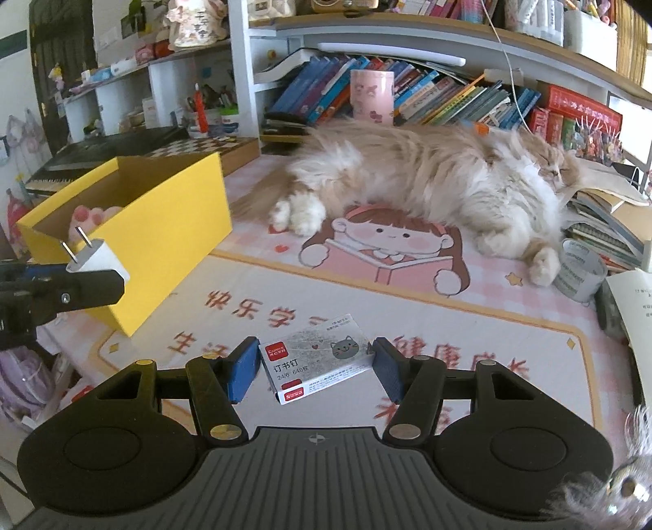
Prompt: Of the spot at <145, 246> and the spot at <386, 402>, which lies nearer to the camera?
Response: The spot at <386, 402>.

Prompt: the depth at the spot at <272, 76>?
Response: About 59.6 cm.

Prompt: Quick one: depth of the spot at <407, 40>?
Response: About 52.2 cm.

Prompt: Which is farther from the spot the photo was taken from, the spot at <275, 104> or the spot at <512, 225>?
Response: The spot at <275, 104>.

Prompt: what depth is the spot at <350, 265> at
Response: About 35.0 cm.

